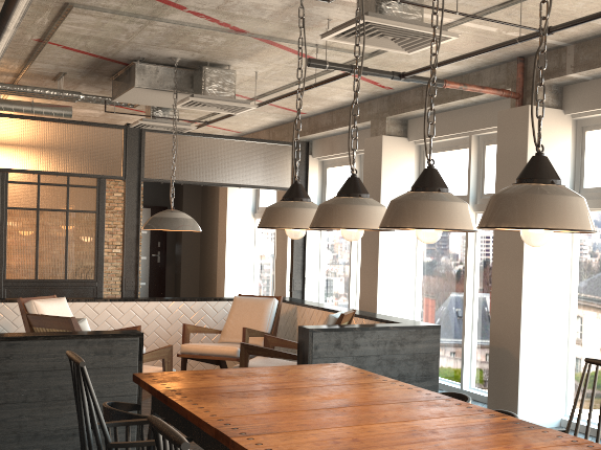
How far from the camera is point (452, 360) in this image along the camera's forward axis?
29.2 feet

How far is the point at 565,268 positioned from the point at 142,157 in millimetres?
5451

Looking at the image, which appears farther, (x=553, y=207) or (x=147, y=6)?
(x=147, y=6)

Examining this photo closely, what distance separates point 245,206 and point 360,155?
403 centimetres

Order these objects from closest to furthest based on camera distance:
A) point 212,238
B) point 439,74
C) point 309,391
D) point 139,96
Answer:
point 309,391
point 439,74
point 139,96
point 212,238

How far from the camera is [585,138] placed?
703 centimetres

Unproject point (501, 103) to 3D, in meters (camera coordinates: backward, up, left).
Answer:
(-7.95, 1.14, -1.83)

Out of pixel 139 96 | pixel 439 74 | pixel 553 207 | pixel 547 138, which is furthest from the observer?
pixel 139 96

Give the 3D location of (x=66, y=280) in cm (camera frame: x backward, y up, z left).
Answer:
(-1144, -69, 269)

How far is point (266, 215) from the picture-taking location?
14.1 ft

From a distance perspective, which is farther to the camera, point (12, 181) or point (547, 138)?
point (12, 181)

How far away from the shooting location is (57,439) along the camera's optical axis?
6266 millimetres

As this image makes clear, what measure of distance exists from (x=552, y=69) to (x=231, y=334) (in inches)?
176

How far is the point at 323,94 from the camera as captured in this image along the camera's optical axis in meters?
9.81

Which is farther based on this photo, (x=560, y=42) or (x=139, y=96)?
(x=139, y=96)

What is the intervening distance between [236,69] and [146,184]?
9725mm

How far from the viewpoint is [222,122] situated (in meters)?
12.8

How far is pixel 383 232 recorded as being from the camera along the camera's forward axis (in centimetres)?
954

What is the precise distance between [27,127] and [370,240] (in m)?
3.79

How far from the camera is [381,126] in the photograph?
9695 mm

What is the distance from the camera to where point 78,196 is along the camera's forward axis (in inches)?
453

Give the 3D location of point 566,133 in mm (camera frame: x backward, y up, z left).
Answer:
(-7046, 780, -2197)

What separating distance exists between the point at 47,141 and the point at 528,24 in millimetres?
6028
